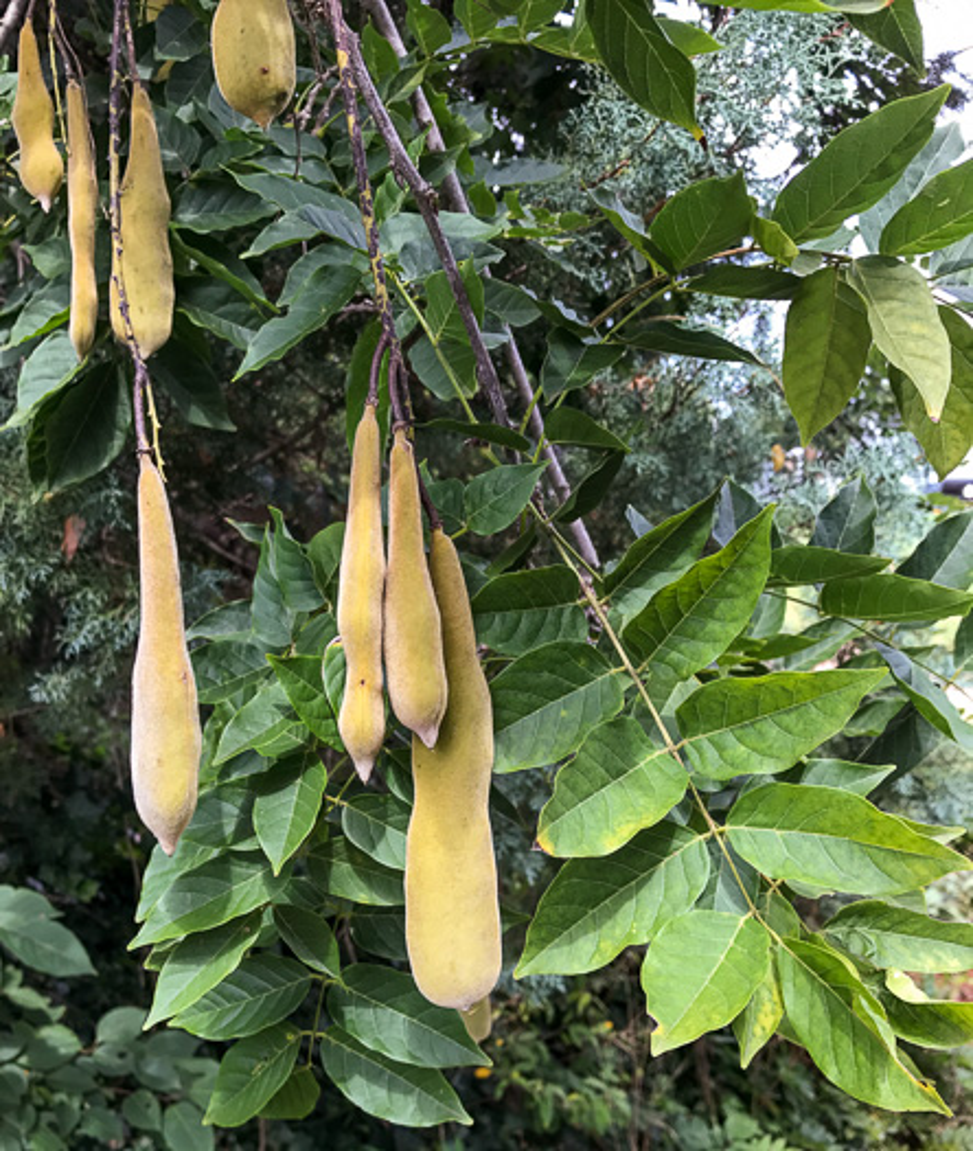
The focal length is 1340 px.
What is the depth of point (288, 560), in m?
0.574
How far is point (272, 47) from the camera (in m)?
0.450
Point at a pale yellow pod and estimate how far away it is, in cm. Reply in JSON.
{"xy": [454, 818], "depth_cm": 42.2}
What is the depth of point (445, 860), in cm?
41.6
